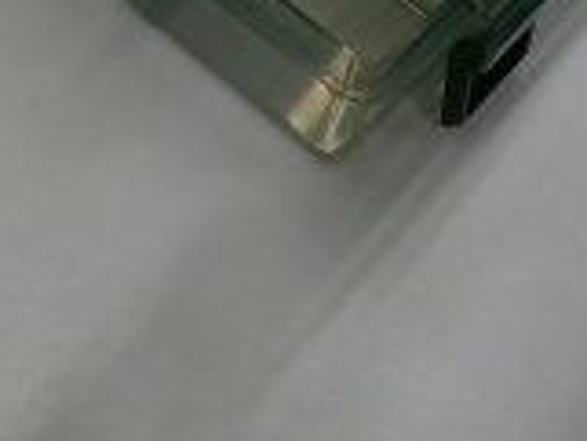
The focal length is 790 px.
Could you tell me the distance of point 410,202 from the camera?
0.167m

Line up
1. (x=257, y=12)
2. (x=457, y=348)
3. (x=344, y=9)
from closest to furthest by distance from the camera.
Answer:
1. (x=257, y=12)
2. (x=457, y=348)
3. (x=344, y=9)

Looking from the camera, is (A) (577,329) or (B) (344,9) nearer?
(A) (577,329)

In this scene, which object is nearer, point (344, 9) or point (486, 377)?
point (486, 377)

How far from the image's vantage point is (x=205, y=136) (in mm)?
167

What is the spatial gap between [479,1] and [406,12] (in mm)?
42

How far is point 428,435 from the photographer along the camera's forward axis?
148mm

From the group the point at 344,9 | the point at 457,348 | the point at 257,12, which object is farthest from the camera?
the point at 344,9

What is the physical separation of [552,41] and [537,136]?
2.6 centimetres

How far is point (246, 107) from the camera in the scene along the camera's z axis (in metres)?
0.171

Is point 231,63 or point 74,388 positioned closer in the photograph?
point 74,388

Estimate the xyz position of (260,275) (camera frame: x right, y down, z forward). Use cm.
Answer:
(-0.7, 1.1, 15.6)

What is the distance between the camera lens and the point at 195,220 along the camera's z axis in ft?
0.523

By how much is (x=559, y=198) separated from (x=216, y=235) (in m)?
0.073

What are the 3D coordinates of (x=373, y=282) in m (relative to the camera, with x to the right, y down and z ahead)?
(0.015, 0.012, 0.159)

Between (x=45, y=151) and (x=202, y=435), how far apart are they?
6.6 centimetres

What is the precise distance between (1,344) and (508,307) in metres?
0.098

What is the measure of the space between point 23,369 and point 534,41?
13.3 cm

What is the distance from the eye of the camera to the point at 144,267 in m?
0.154

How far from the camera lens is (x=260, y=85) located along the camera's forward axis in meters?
0.161

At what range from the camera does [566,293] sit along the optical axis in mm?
163

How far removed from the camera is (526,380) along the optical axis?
0.507 feet

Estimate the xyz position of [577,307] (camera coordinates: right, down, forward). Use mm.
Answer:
(56, 17, 162)
